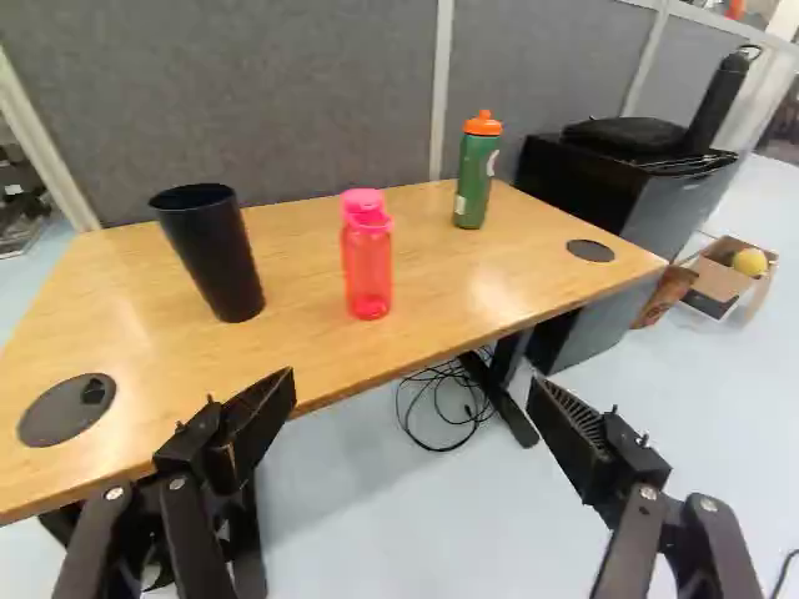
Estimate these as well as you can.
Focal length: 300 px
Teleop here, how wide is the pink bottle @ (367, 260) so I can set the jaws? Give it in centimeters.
Around 6.3cm.
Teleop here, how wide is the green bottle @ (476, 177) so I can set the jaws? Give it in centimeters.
Around 7.0cm.
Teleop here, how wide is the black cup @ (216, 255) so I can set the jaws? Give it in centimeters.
Around 8.1cm.
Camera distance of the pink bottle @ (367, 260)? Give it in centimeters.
Around 36.8cm.
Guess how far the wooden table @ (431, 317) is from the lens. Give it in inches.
Around 17.6in.
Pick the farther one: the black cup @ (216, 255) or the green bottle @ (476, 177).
The green bottle.
